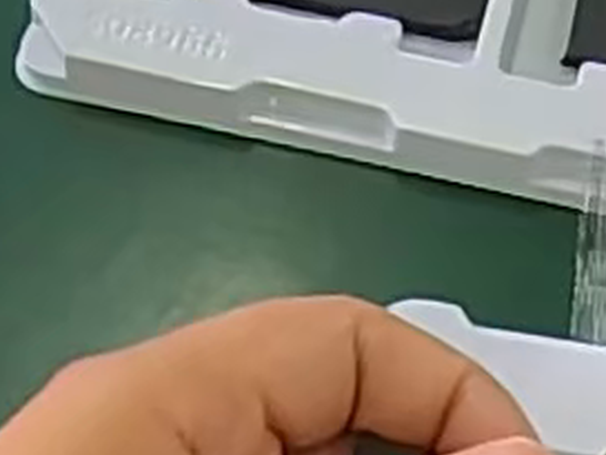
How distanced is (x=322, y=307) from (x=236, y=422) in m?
0.024

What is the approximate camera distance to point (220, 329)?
187 mm

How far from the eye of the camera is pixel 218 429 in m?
0.179

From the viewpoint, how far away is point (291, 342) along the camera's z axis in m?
0.189

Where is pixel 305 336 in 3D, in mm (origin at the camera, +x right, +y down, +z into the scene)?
(0, 16, 191)

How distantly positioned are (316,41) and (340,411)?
0.148 m

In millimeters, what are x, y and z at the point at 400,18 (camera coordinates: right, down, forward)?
(24, -52, 331)

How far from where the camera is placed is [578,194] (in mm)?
294

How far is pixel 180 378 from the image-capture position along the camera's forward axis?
17.9 centimetres

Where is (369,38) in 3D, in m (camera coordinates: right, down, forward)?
(0.016, -0.046, 0.324)

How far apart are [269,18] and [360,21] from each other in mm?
22

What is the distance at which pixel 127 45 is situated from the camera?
0.316 meters

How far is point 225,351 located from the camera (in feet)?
0.605

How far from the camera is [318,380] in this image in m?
0.190

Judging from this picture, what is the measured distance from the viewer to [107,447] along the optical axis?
17.2 cm

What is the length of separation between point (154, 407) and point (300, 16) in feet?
0.566
